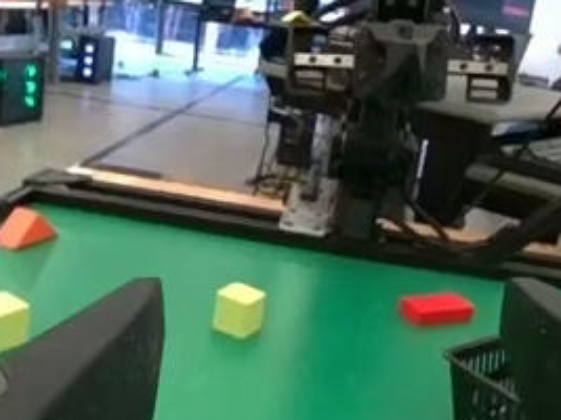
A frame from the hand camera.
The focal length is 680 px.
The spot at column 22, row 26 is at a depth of 17 feet.
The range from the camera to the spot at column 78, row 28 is 17 feet.
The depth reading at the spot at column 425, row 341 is 2 feet.
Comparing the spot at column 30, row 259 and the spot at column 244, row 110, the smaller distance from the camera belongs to the spot at column 30, row 259.
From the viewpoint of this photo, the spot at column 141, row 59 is 18 feet away.
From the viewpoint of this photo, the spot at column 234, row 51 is 18 feet away.
